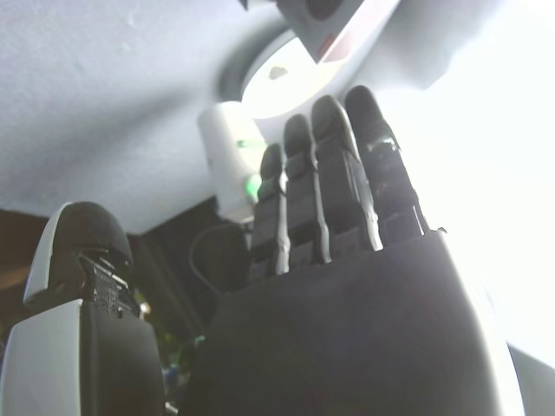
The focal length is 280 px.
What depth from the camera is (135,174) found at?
0.451 metres

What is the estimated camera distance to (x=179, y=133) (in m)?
0.412

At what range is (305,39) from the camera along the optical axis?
0.222m

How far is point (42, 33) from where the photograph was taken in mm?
185

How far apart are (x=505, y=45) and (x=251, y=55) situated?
0.380 meters

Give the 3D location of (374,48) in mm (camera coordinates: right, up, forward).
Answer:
(153, 343, 563)

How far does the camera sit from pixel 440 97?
1.762ft

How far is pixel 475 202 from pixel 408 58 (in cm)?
32.8

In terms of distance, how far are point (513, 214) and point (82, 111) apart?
71.0 centimetres

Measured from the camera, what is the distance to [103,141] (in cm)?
33.0

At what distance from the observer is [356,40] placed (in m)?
0.229

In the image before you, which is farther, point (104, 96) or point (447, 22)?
point (447, 22)

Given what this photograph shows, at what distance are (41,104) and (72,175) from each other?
140 millimetres

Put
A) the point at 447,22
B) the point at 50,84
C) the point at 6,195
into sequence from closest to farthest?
the point at 50,84 → the point at 6,195 → the point at 447,22

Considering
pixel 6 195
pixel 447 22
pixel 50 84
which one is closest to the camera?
pixel 50 84

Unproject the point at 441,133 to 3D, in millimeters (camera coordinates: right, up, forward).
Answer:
(294, 179, 580)

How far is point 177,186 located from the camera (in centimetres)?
61.1

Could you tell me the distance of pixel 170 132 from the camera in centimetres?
39.8

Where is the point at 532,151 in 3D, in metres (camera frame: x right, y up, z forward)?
(0.401, 0.120, 0.481)

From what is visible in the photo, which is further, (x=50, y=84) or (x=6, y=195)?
(x=6, y=195)

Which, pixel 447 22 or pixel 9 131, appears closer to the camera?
pixel 9 131

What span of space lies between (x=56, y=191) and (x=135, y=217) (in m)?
0.273

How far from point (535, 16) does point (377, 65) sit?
0.265 meters
